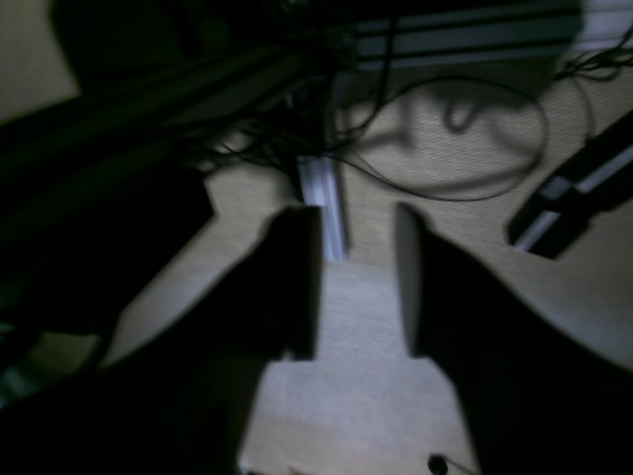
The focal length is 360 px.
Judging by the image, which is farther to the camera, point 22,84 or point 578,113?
point 22,84

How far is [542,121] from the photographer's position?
494mm

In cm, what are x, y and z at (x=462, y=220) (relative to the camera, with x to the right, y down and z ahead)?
(25.6, -3.1, 60.9)

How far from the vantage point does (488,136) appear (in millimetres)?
531

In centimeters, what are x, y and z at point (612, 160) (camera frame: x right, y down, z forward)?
(40.0, -10.4, 44.7)

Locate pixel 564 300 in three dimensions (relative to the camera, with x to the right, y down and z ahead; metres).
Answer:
(0.444, 0.113, 0.603)

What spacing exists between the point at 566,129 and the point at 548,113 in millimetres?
38

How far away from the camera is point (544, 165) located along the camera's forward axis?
0.530 m

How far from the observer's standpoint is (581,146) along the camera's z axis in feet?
1.620

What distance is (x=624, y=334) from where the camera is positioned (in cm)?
60.5

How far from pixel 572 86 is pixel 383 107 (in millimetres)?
264

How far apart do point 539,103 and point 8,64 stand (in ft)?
2.966

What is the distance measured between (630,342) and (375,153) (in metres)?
0.590

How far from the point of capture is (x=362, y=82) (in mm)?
542

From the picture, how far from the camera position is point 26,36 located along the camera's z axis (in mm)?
658

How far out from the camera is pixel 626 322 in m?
0.590

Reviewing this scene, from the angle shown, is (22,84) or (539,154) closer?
(539,154)

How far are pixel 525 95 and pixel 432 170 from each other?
0.558 ft

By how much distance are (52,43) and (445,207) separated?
0.721 m

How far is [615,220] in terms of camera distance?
0.505 meters
